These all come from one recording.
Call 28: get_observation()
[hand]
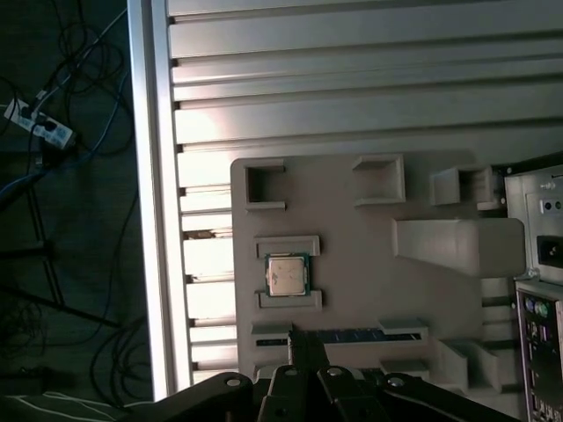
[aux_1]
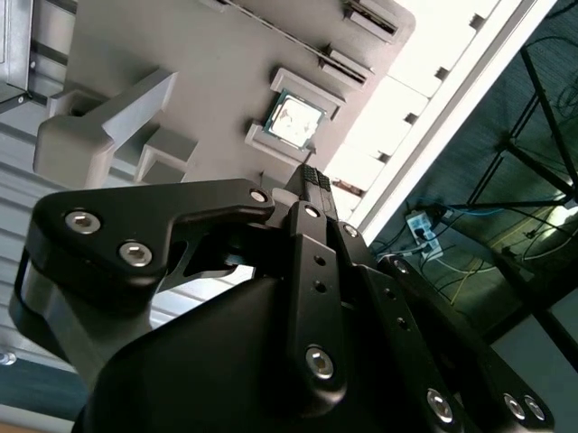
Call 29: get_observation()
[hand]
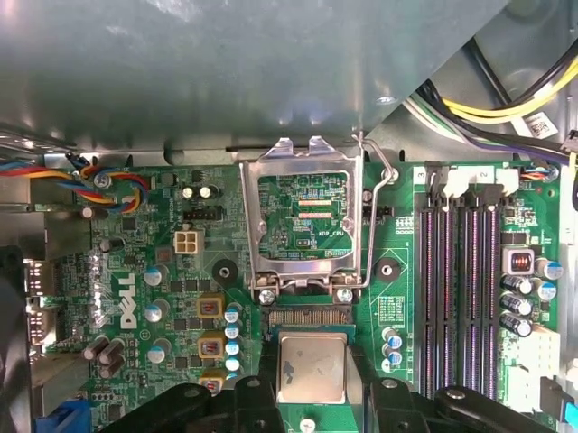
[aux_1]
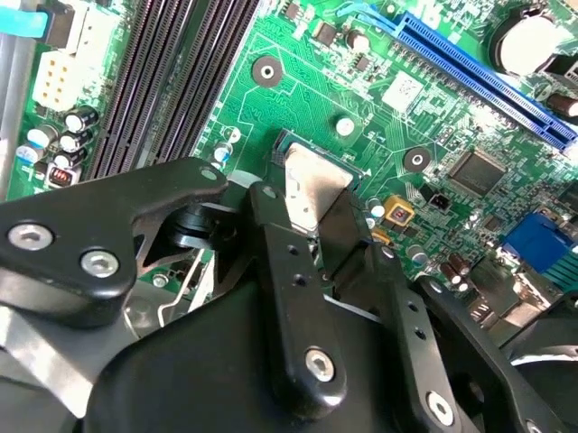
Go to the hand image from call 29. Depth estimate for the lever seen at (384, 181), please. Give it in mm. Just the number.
143

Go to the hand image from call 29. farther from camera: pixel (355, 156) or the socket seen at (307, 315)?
socket seen at (307, 315)

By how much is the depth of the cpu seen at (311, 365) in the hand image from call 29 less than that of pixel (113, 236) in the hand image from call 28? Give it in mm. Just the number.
998

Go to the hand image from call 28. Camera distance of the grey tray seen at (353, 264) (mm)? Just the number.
308

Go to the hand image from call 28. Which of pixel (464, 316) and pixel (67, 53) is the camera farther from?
pixel (67, 53)

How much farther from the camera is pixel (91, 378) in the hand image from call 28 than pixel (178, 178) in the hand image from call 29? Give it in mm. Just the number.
998

